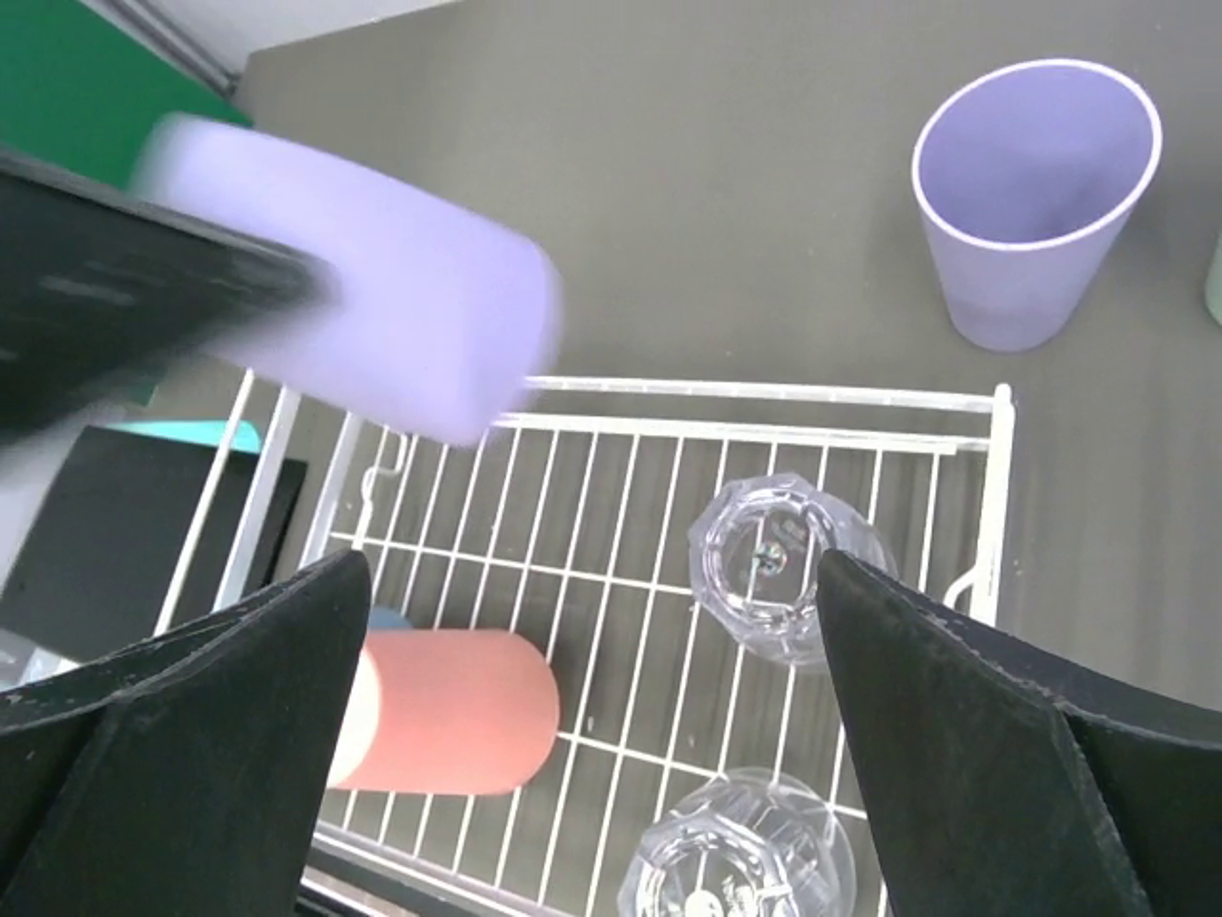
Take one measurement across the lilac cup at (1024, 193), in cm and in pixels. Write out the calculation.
Actual size ≈ 8.7 cm
Edge pixels: (922, 134), (1110, 244)
Size in the image = √((1110 − 922)² + (244 − 134)²) = 218 px
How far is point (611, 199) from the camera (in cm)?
53.6
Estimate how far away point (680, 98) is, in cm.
53.7
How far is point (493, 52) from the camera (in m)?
0.636
